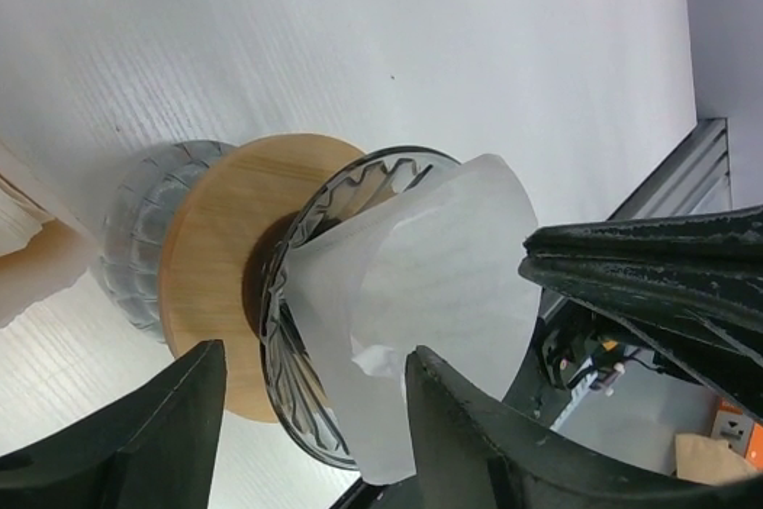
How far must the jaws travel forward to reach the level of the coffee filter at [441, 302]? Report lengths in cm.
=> The coffee filter at [441, 302] is 2.4 cm ahead.
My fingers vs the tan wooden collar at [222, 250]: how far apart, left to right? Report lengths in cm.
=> Just about 3.3 cm left.
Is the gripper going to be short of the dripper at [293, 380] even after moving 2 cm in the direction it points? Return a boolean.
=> false
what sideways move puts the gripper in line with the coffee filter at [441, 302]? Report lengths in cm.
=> About 3.8 cm right.
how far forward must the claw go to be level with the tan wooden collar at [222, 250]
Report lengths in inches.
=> Roughly 2.4 in.
